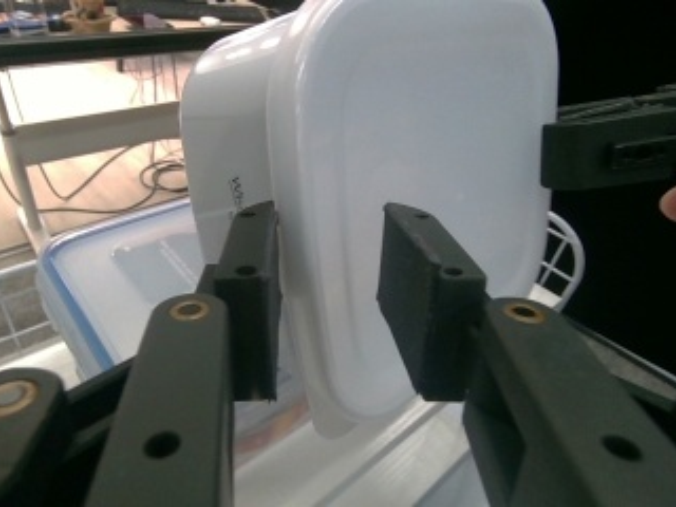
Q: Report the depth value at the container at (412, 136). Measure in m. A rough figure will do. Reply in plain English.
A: Looking through the camera, the container at (412, 136) is about 0.15 meters away.
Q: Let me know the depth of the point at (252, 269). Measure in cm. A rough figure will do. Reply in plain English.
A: The point at (252, 269) has a depth from the camera of 8 centimeters.
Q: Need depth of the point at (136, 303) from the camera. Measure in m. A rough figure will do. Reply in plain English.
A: In this image, the depth of the point at (136, 303) is roughly 0.18 meters.
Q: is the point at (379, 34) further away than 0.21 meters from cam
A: nope
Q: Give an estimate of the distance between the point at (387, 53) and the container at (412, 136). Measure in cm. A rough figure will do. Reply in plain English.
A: As the crow flies, the point at (387, 53) to the container at (412, 136) is 3 centimeters.
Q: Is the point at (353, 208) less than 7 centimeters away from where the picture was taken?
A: nope
